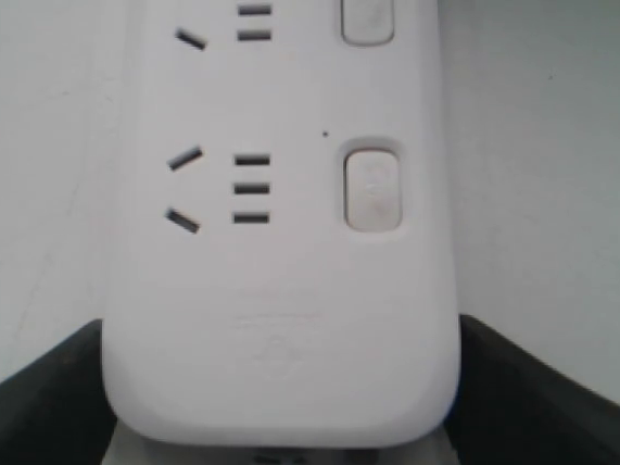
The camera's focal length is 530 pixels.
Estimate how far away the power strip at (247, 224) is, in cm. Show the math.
Real span ≈ 6.7 cm
Edges: (125, 224), (446, 224)
Apparent span = 446 - 125 = 321 px
Distance from the camera = focal length × real span / apparent span = 530 × 6.7 / 321 = 11.1 cm
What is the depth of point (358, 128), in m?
0.113
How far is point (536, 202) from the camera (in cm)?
13.6
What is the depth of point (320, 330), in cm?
10.3
